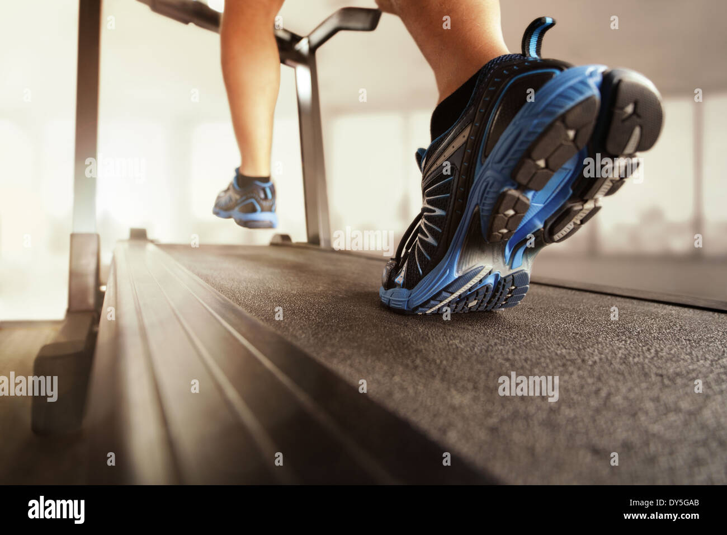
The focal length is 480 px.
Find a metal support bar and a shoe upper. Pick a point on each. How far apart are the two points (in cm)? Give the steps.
Metal support bar: pixel (312, 154), depth: about 181.2 cm
Shoe upper: pixel (467, 155), depth: about 40.6 cm
Gap in the image plane: about 43.4 cm
Depth gap = 181.2 - 40.6 = 140.6 cm
Straight-line distance = sqrt(gap in the image plane^2 + depth gap^2) = sqrt(43.4^2 + 140.6^2) = 147.1 cm
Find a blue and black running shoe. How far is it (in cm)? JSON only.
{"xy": [516, 176], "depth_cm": 35.3}
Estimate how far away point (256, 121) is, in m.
0.921
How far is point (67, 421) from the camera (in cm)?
69.2
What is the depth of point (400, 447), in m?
0.228
